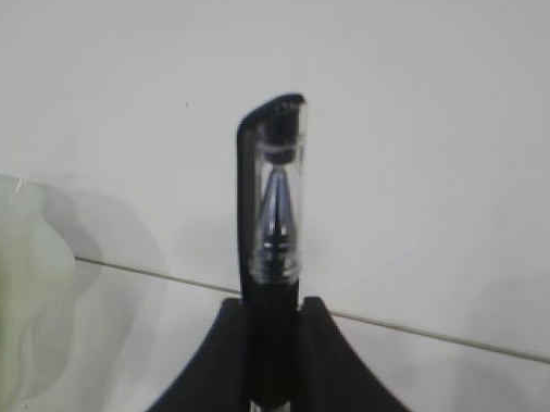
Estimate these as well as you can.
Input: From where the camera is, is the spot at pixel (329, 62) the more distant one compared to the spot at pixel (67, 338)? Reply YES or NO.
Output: YES
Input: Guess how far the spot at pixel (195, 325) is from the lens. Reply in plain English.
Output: About 333 millimetres.
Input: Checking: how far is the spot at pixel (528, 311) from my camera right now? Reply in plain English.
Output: Around 317 millimetres.
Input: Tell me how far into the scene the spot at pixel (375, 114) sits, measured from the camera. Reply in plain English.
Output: The spot at pixel (375, 114) sits about 435 millimetres away.
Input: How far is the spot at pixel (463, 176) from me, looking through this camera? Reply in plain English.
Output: Somewhere near 385 millimetres.
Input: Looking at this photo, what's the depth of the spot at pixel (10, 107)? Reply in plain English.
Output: Somewhere near 491 millimetres.
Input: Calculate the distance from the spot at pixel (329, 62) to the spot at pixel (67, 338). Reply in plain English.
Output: Around 315 millimetres.
